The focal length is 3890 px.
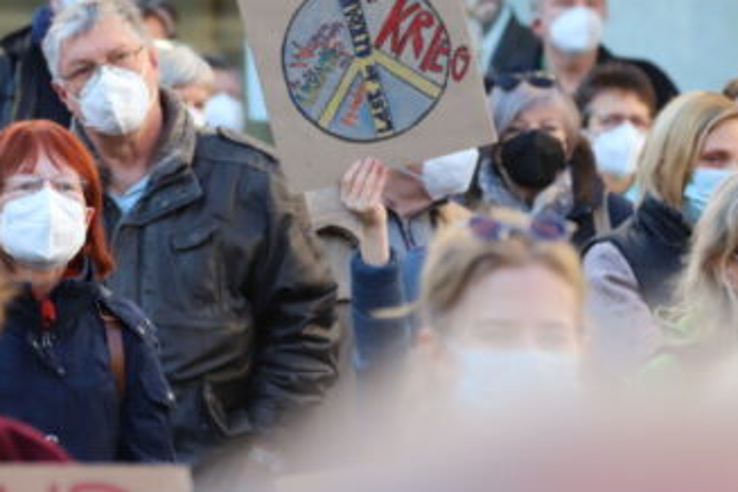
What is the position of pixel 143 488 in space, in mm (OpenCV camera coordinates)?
(-312, 335, 5375)

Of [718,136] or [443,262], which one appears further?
[718,136]

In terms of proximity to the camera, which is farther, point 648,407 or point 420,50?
point 420,50

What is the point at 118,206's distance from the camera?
9.53m

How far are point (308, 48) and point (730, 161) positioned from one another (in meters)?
1.45

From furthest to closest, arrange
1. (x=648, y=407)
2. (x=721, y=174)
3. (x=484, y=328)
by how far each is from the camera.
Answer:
(x=721, y=174)
(x=484, y=328)
(x=648, y=407)

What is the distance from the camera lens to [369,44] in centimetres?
927

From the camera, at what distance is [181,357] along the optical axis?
9.30m

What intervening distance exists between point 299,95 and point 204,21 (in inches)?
348

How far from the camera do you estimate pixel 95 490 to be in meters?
5.32

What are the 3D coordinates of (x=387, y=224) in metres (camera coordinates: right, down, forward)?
(0.05, -0.05, 9.74)

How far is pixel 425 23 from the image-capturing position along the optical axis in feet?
30.5

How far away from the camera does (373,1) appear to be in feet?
30.7

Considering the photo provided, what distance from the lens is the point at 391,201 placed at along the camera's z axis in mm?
10099

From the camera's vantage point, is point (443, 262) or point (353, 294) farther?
point (353, 294)

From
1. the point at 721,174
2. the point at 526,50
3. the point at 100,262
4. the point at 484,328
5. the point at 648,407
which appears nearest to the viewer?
the point at 648,407

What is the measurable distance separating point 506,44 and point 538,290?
10.9 meters

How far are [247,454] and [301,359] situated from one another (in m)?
0.27

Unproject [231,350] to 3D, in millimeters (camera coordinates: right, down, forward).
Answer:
(-333, 254, 9409)

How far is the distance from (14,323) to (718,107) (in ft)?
10.3

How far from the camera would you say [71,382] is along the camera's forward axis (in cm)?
762

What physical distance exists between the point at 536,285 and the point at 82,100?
12.4ft

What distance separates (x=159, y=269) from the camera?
9376mm
